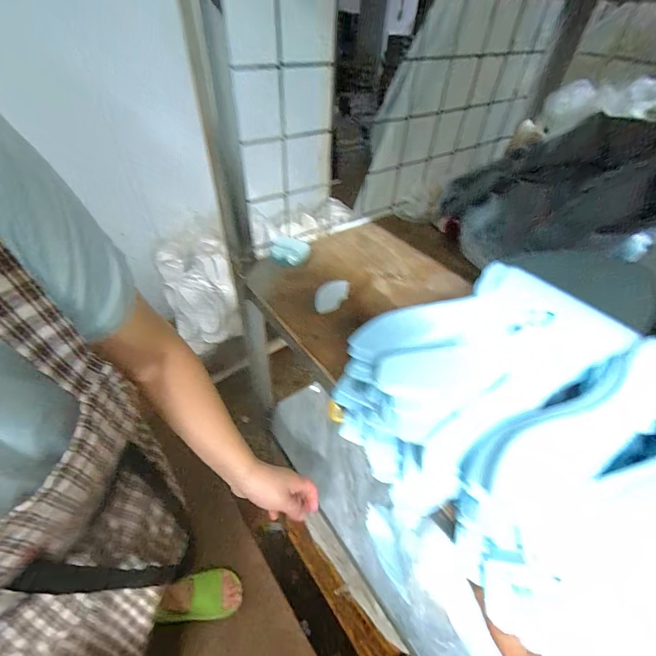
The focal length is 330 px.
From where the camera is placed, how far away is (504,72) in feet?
1.76

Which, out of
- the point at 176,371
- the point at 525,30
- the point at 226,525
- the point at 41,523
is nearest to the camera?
the point at 41,523

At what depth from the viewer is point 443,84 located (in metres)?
0.50

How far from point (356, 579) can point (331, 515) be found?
0.42 metres

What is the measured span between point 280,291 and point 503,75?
1.723 feet

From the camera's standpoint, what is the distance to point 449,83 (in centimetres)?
50.0

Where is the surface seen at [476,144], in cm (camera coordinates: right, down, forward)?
(27.6, -34.1, 61.0)

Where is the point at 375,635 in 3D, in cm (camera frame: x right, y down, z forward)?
(12.7, 82.6, 88.3)

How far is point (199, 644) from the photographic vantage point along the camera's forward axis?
90.3cm

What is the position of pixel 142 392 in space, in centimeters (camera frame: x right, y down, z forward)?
(-21.2, 7.4, 37.5)

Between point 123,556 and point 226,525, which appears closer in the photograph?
point 123,556

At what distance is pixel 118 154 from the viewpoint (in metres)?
1.37

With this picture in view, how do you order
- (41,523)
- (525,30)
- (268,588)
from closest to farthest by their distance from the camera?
(41,523), (525,30), (268,588)

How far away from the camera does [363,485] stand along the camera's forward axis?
624 millimetres

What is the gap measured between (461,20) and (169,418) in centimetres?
70.4

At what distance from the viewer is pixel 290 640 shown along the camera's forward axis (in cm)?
90.7

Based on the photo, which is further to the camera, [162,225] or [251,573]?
[162,225]

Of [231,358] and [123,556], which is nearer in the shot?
[123,556]

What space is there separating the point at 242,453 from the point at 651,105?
76.5cm

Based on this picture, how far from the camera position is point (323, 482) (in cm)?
63.7

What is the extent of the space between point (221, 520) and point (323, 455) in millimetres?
693

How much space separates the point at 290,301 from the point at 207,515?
104.2 cm

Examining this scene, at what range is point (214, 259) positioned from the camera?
156.5cm
